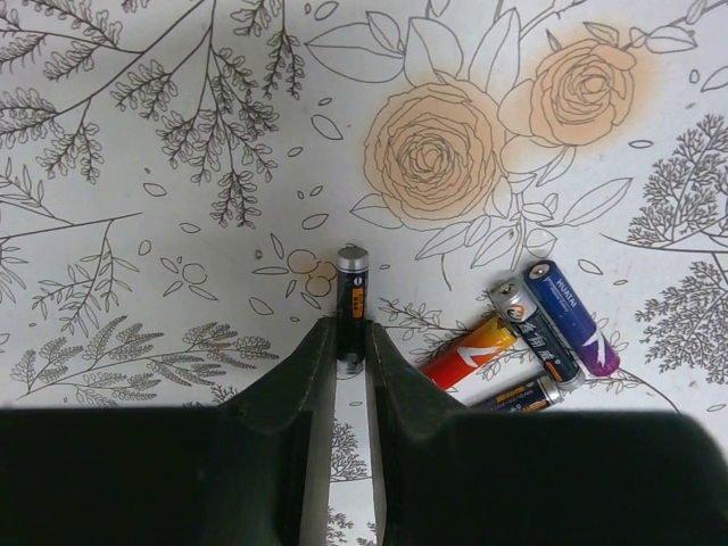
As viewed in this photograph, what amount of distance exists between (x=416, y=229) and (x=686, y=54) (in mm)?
80

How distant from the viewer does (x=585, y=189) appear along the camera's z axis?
0.412 ft

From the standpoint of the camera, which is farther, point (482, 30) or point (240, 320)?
point (240, 320)

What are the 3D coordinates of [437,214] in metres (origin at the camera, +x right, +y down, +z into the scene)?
(0.024, -0.019, 0.132)

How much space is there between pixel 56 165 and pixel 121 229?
26 mm

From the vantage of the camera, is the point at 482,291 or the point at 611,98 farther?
the point at 482,291

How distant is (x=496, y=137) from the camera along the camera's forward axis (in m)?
0.12

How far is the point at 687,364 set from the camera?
0.15 meters

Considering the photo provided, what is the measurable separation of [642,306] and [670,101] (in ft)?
0.20

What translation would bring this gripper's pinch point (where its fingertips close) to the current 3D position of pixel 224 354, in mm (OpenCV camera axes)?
(-46, 10, 11)

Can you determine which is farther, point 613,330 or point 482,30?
point 613,330

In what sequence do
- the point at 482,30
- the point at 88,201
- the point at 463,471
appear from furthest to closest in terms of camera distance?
the point at 88,201 > the point at 482,30 > the point at 463,471

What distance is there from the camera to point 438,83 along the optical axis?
11.7cm

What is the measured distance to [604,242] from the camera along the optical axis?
5.18 inches

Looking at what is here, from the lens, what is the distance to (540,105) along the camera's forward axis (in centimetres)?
11.7

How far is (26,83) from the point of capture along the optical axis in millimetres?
125

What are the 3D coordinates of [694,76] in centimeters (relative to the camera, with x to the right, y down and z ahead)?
(8.6, -5.1, 11.1)

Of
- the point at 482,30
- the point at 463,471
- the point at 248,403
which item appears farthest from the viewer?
the point at 482,30

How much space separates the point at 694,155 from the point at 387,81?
0.09 meters

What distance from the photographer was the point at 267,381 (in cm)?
9.2

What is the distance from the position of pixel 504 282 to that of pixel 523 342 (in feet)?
0.08

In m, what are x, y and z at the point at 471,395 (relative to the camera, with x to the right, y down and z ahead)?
(0.042, 0.042, 0.159)

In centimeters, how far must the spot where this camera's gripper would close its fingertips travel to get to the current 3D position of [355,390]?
2.7

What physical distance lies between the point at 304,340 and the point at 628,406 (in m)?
0.12

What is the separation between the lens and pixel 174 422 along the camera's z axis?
0.03 meters

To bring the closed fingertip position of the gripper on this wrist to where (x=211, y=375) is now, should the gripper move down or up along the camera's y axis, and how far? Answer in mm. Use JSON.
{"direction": "down", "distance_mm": 19}

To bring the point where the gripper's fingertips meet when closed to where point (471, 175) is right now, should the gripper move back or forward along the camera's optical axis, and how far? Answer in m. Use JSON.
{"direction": "back", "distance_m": 0.023}
